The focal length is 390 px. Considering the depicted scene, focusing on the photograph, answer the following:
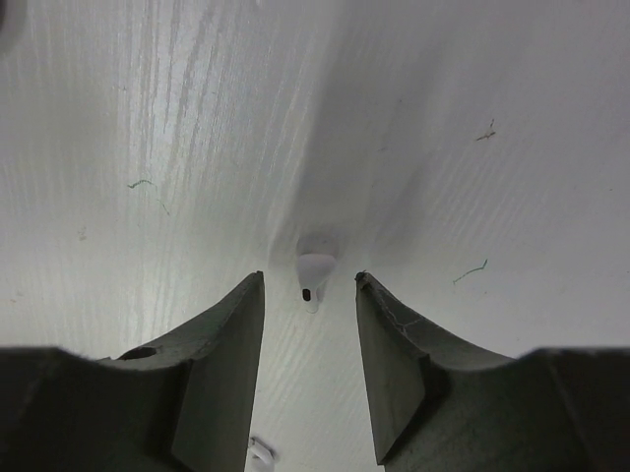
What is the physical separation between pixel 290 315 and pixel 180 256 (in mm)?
56

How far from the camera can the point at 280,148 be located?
135mm

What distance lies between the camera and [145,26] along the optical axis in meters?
0.115

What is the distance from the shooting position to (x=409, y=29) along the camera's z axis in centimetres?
11.4

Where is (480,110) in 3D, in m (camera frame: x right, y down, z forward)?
(0.055, -0.042, 0.126)

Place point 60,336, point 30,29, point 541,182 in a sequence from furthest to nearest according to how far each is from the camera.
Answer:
point 60,336 > point 541,182 > point 30,29

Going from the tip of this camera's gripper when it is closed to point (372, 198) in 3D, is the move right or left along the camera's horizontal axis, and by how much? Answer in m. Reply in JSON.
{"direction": "right", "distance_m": 0.023}

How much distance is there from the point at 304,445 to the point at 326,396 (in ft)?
0.173

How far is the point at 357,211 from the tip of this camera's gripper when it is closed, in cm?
3.2

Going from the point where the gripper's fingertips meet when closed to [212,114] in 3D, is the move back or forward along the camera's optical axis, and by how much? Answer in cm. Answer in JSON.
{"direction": "back", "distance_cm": 2.1}

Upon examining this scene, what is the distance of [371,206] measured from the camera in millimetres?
146

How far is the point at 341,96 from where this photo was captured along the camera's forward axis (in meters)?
0.125

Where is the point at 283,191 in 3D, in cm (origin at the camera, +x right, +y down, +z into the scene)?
(-1.2, -1.7, 14.4)

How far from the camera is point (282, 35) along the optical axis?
0.115 metres

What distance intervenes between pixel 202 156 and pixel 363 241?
70 mm

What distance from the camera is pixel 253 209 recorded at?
0.487 ft

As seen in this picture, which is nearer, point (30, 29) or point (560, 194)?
point (30, 29)

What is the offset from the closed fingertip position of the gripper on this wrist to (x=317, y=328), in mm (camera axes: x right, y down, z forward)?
(3, 27, 33)

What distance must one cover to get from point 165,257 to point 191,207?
0.092 feet

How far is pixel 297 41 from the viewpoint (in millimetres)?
116

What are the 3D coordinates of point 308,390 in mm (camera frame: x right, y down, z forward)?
(-3, 84, 209)

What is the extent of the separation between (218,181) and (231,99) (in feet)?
0.101

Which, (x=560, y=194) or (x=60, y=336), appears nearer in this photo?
(x=560, y=194)

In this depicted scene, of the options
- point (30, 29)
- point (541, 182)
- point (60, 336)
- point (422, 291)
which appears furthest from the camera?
point (60, 336)

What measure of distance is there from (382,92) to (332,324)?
0.346 ft

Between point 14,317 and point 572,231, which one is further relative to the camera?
point 14,317

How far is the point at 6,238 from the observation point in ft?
0.521
